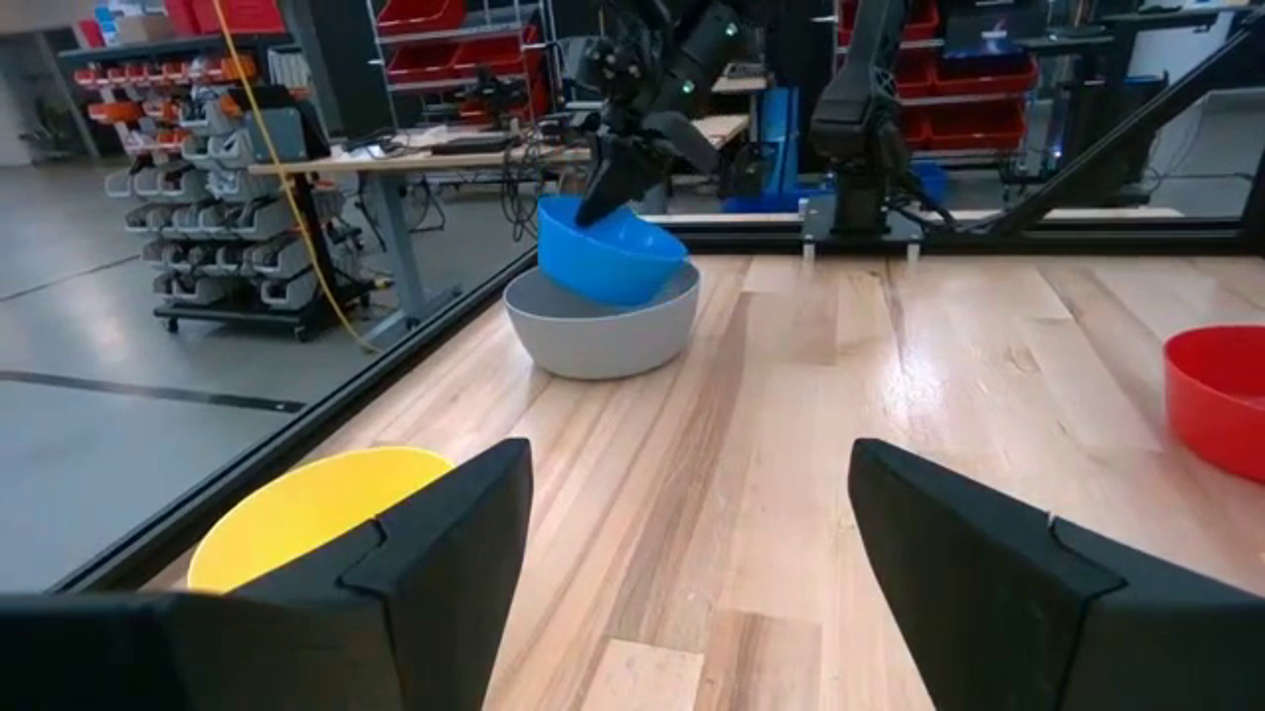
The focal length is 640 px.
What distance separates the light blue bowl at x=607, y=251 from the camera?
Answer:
around 46.2 cm
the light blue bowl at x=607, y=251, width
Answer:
around 11.0 cm
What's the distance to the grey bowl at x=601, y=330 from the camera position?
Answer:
around 45.9 cm
